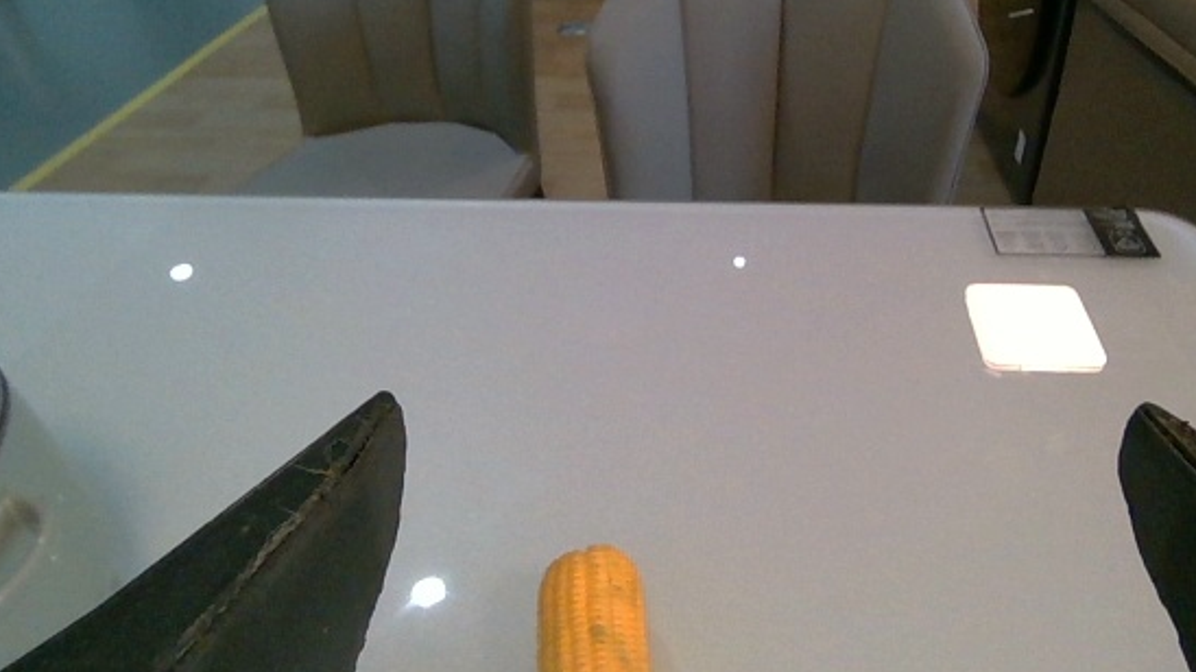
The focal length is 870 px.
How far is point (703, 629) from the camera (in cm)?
44.5
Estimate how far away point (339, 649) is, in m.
0.085
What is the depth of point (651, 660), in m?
0.429
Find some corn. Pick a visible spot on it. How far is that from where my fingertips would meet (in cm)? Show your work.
Where the fingertips would meet: pixel (758, 430), depth ≈ 10.0 cm
Corn: pixel (594, 655), depth ≈ 37.9 cm
Forward = object depth − fingertip depth = 37.9 − 10.0 = 27.9 cm
Right of the fingertips ≈ -5.0 cm
Down from the fingertips ≈ 16.2 cm
Total distance = √(forward² + right² + down²) = √(27.9² + (-5.0)² + 16.2²) = 32.6 cm
